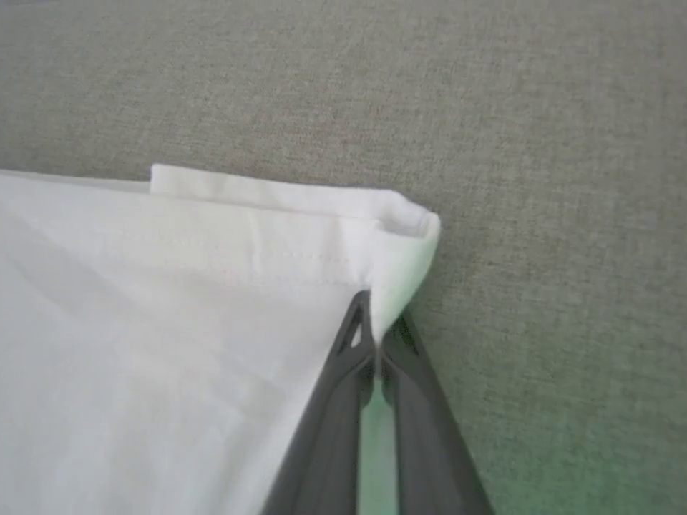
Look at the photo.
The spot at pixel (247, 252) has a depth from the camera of 15.0 cm.
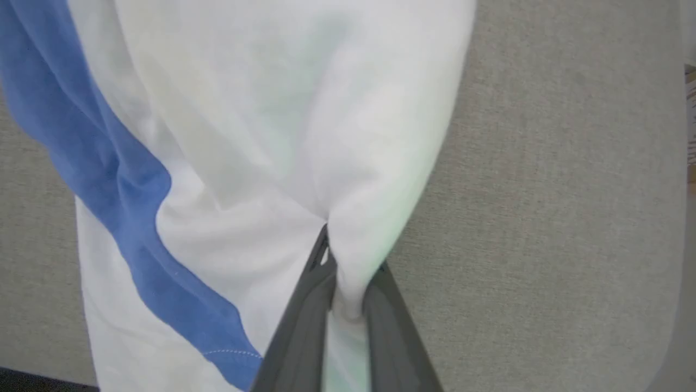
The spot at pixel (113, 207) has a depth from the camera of 14.4 cm.
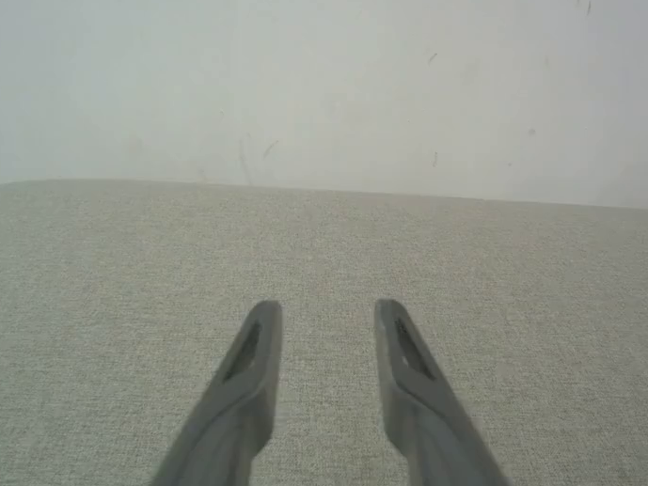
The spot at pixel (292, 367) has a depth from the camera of 26.2 cm.
